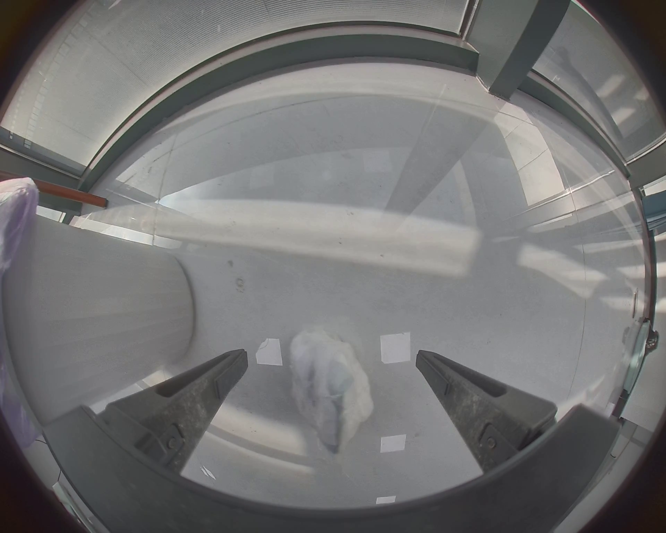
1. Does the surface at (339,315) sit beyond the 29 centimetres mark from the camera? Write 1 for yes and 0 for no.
0
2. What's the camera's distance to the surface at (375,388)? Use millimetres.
I'd estimate 150 millimetres.
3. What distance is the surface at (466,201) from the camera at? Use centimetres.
Estimated at 15.1 centimetres.
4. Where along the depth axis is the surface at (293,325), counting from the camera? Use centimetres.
Its depth is about 16.3 centimetres.
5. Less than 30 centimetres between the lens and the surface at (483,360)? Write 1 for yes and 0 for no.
1
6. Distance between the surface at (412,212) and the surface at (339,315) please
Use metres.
I'd say 0.118 metres.
